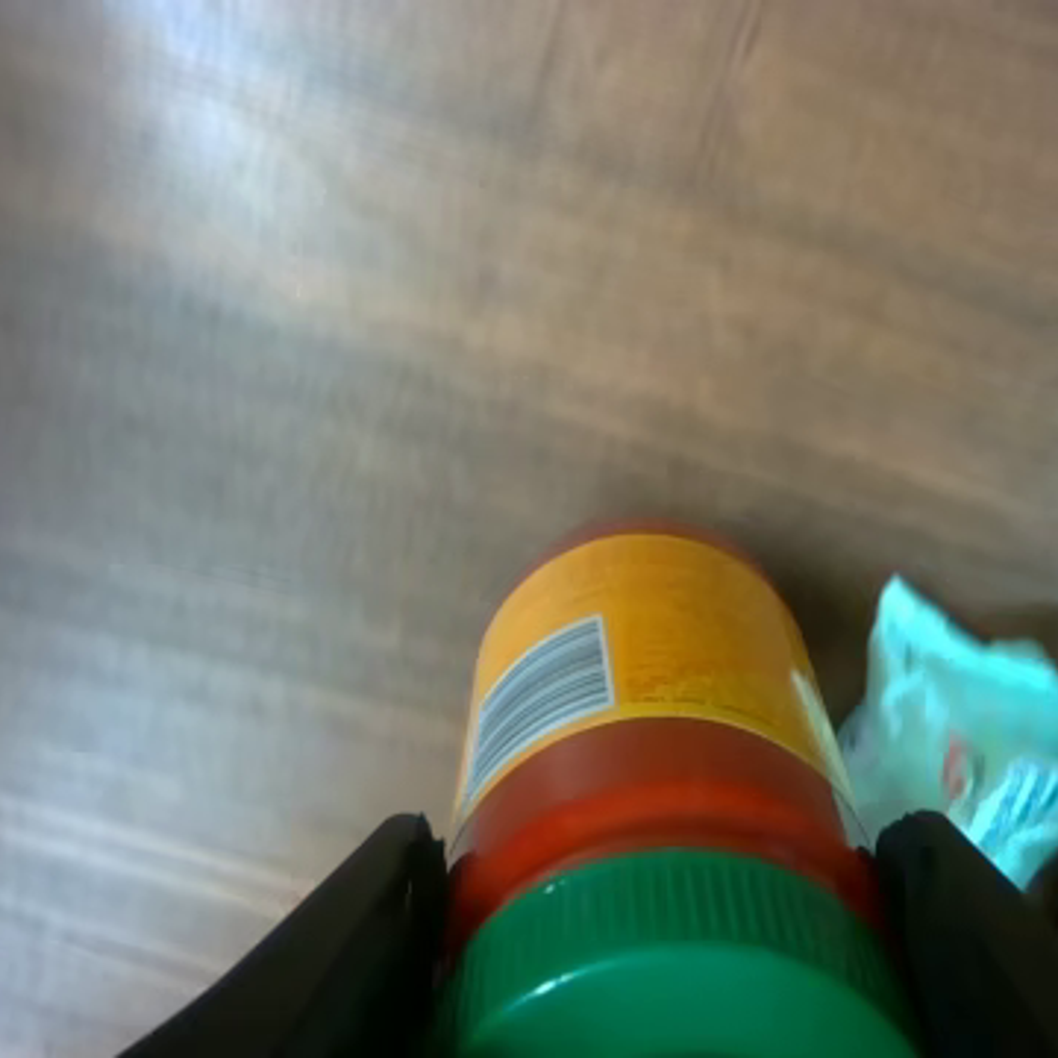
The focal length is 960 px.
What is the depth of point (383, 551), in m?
0.23
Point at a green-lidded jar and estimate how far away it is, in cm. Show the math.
Position in the image: (677, 950)
Edge pixels: (462, 953), (883, 953)
Size in the image = 883 − 462 = 421 px
Actual size ≈ 3.3 cm
Depth = focal length × actual size / size in the image = 960 × 3.3 / 421 = 7.5 cm
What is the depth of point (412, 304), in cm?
21.3
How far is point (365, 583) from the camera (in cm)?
22.6
